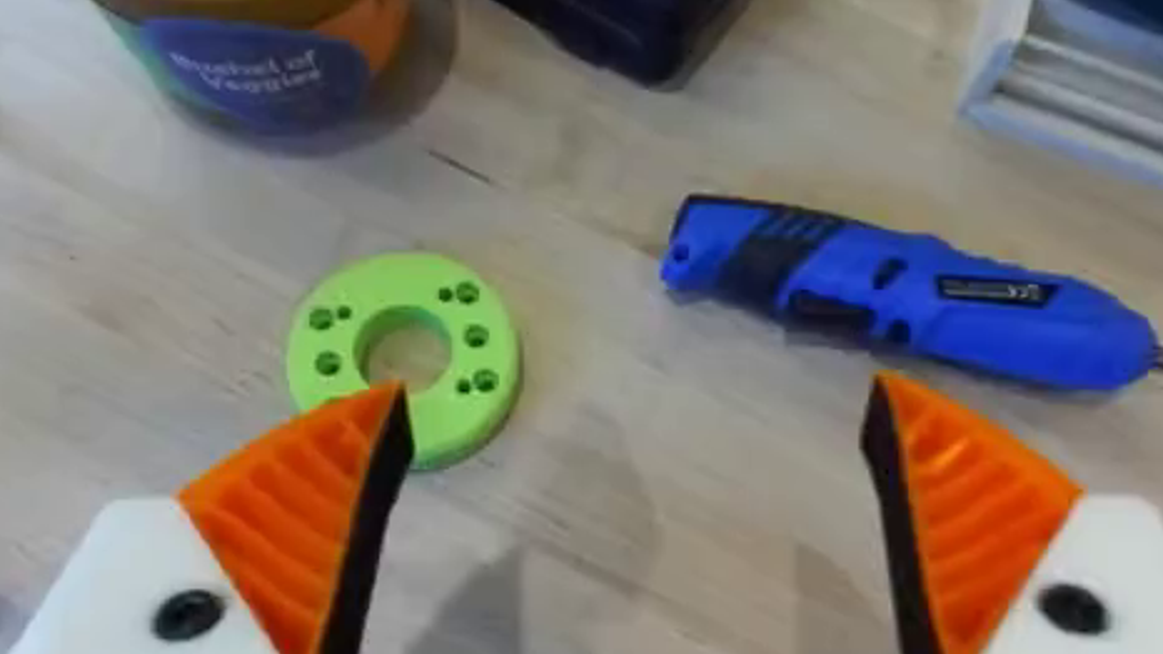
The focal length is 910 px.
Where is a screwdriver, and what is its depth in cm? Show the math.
Pixel: (907, 305)
Edge pixels: (917, 355), (944, 241)
Size in pixels = sqrt((944 - 917)^2 + (355 - 241)^2) = 117 px
True size ≈ 4.8 cm
Distance = focal length * true size / size in pixels = 910 * 4.8 / 117 = 37.3 cm
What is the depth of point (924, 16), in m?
0.472
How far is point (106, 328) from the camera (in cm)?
36.8
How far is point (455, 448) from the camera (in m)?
0.348
